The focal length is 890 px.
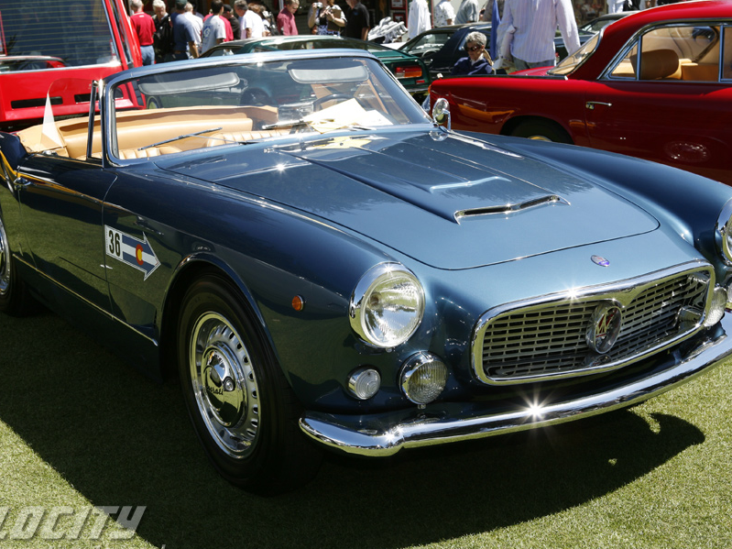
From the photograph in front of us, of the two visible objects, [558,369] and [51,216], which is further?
[51,216]

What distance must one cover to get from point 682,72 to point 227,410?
13.4ft

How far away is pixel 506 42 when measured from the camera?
26.6 ft

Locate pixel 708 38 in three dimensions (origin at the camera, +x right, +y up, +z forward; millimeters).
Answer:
(2103, 1451, 5506)

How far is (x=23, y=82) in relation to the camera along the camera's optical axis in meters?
7.97

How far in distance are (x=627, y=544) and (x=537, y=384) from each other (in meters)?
0.51

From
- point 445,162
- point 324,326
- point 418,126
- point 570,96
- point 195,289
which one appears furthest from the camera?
point 570,96

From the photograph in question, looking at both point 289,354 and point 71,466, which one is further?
point 71,466

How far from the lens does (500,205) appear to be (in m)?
2.93

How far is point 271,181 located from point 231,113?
0.76m

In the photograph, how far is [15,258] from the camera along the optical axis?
14.5 ft

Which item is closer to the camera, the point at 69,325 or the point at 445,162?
the point at 445,162

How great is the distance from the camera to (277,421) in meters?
2.58

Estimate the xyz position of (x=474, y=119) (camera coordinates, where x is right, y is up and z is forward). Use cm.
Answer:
(79, 113, 652)

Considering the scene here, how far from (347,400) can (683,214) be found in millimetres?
1480

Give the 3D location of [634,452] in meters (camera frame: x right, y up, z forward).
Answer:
(0.92, -0.61, 3.07)

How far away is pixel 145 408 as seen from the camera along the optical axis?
359 cm

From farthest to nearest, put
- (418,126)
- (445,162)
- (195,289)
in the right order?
(418,126) > (445,162) > (195,289)

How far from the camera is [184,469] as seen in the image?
10.1 ft

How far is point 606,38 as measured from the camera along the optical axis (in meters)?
6.00

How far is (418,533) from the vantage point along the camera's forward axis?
104 inches

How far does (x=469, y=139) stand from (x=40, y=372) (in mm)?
2187

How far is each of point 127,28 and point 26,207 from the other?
5033 millimetres
